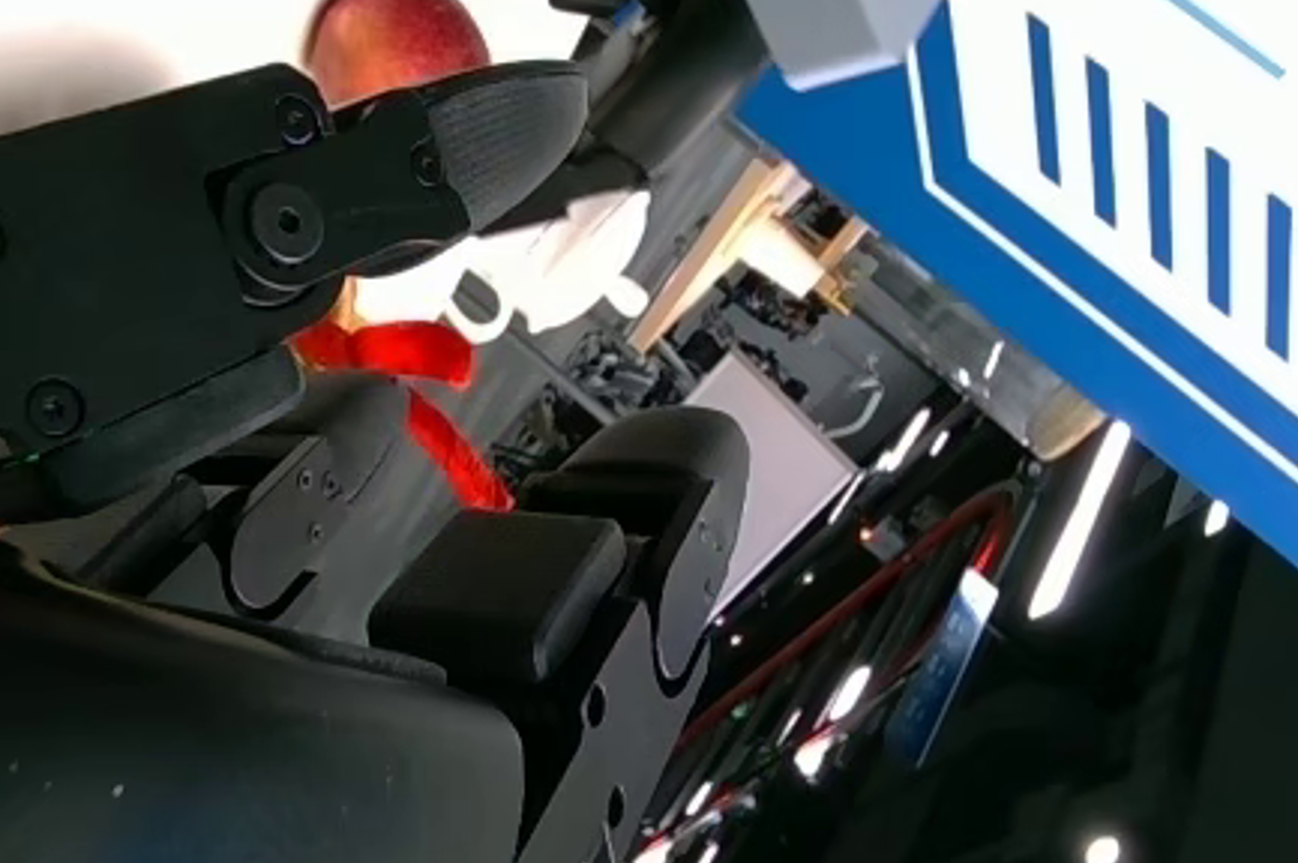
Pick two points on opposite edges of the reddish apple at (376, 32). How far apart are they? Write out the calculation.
Physical size ≈ 6.1 cm
Opposite edges: (307, 53), (462, 8)
Size in pixels = √((462 - 307)² + (53 - 8)²) = 161 px
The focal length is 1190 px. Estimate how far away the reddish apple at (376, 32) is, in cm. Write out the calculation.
Distance from the camera = focal length × physical size / size in pixels = 1190 × 6.1 / 161 = 45.1 cm
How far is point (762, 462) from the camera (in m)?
1.779
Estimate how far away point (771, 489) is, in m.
1.773
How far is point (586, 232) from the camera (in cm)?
59.0
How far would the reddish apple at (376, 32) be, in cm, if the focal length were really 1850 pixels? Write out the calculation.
Distance from the camera = focal length × physical size / size in pixels = 1850 × 6.1 / 161 = 70.1 cm
